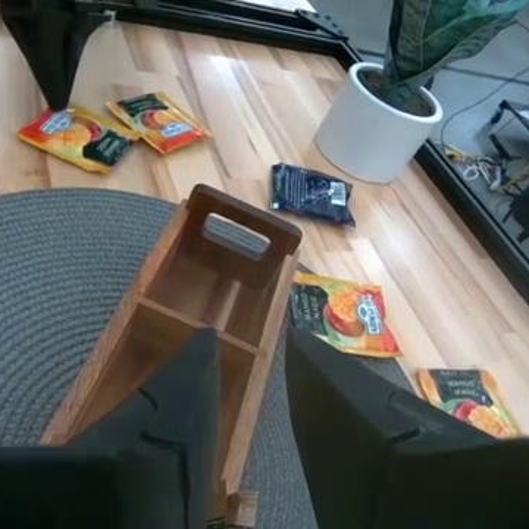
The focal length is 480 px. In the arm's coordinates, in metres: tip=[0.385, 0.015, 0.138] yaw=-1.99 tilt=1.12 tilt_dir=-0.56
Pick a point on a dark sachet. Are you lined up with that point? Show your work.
Dark sachet: pixel (309, 193)
Going straight down, the gripper lands at: (145, 523)
Error right in the image ≈ 0.115 m
Error up in the image ≈ 0.263 m
Image right, in the arm's axes = (cos(yaw), sin(yaw)) = (cos(-1.99), sin(-1.99)) = (-0.407, -0.913)
Image up, in the arm's axes = (-sin(yaw), cos(yaw)) = (0.913, -0.407)
Move = error right · image right + error up · image up = 0.115 · (-0.407, -0.913) + 0.263 · (0.913, -0.407) = (0.193, -0.212) m
New position = tip + move = (0.385, 0.015) + (0.193, -0.212) = (0.578, -0.197) m
Length of the move = √(0.193² + (-0.212)²) = 0.287 m
Lined up (within 0.02 m)? 0.287 ≥ 0.02, so no
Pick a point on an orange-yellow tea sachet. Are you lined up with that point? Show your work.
Orange-yellow tea sachet: pixel (87, 140)
Going straight down, the gripper lands at: (145, 523)
Error right in the image ≈ -0.073 m
Error up in the image ≈ 0.264 m
Image right, in the arm's axes = (cos(yaw), sin(yaw)) = (cos(-1.99), sin(-1.99)) = (-0.407, -0.913)
Image up, in the arm's axes = (-sin(yaw), cos(yaw)) = (0.913, -0.407)
Move = error right · image right + error up · image up = -0.073 · (-0.407, -0.913) + 0.264 · (0.913, -0.407) = (0.271, -0.041) m
New position = tip + move = (0.385, 0.015) + (0.271, -0.041) = (0.656, -0.026) m
Length of the move = √(0.271² + (-0.041)²) = 0.274 m
Lined up (within 0.02 m)? 0.274 ≥ 0.02, so no
